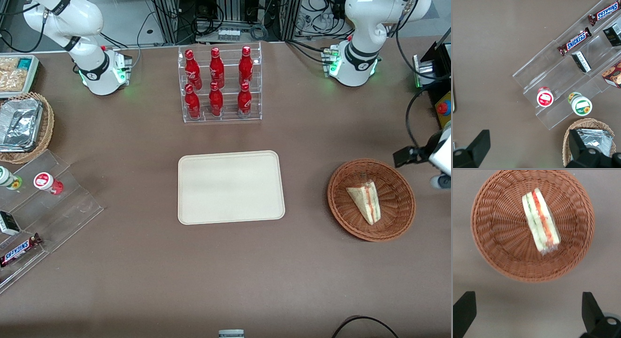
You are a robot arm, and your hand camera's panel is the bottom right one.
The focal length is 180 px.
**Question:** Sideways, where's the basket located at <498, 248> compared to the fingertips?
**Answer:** That's 4.2 inches to the left.

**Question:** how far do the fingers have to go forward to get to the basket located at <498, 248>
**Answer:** Around 12.6 inches forward.

